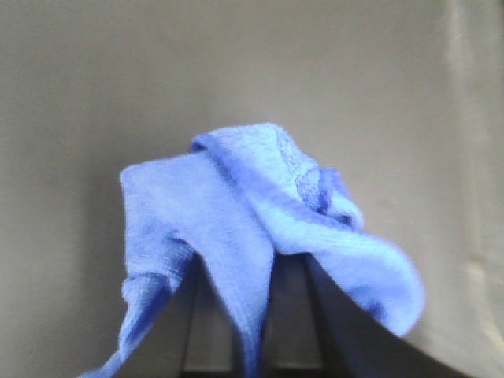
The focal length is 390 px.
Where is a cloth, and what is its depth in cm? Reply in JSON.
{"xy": [236, 220], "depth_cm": 10.8}
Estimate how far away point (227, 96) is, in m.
0.160
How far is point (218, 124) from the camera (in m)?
0.158
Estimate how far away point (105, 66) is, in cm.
15.9
